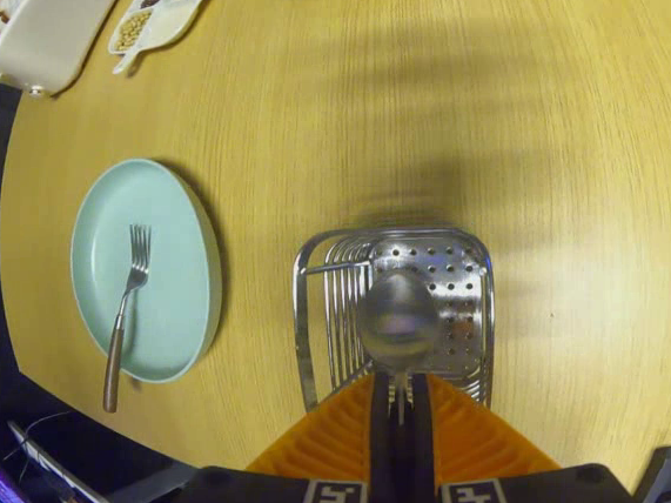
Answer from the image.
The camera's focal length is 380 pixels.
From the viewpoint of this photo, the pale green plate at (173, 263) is 30 cm away.
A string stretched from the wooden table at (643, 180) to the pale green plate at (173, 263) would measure 35 cm.
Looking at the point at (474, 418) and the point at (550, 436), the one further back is the point at (550, 436).
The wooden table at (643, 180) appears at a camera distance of 18 cm.
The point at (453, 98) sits 22 cm from the camera.
